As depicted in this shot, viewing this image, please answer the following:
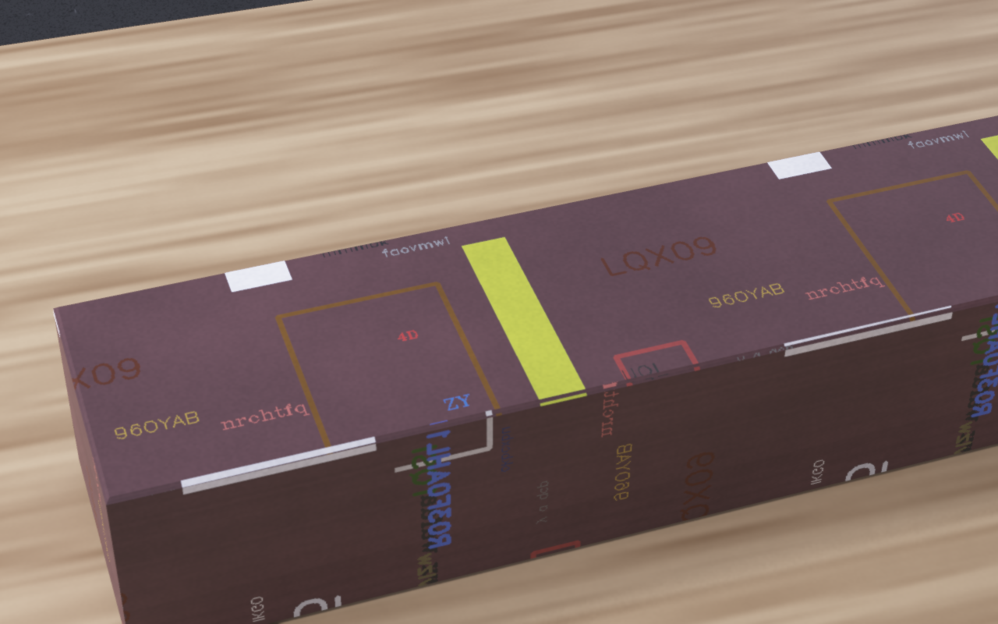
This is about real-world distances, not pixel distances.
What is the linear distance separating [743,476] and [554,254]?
51 mm

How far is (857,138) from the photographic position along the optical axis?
1.508 feet

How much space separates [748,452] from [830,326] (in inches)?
1.08

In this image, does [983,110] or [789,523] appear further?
[983,110]

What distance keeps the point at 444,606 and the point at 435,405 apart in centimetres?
3.9

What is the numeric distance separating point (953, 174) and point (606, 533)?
0.306 ft

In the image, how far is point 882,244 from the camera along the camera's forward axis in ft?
1.22

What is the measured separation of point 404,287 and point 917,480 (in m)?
0.10

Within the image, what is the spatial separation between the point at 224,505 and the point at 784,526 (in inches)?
4.03

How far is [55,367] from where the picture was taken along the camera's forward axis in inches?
15.83

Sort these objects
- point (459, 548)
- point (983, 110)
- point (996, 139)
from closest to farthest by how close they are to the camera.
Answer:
point (459, 548), point (996, 139), point (983, 110)

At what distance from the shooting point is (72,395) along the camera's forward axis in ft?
1.17

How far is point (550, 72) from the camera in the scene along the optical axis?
477 mm

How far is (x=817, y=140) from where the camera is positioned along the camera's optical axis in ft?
1.51

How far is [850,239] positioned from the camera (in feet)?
1.23

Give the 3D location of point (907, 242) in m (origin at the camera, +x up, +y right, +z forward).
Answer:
(0.012, 0.072, 0.373)

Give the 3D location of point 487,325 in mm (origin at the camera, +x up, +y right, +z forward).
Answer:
(-2, -2, 355)

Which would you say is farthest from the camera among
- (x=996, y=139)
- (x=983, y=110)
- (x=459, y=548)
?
(x=983, y=110)

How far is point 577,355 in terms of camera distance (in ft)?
1.15

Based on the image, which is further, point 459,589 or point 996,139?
point 996,139

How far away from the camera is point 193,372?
34.6 cm

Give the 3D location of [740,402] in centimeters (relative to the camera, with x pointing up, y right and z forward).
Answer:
(-1.5, 4.1, 35.7)

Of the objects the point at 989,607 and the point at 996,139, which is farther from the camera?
the point at 996,139
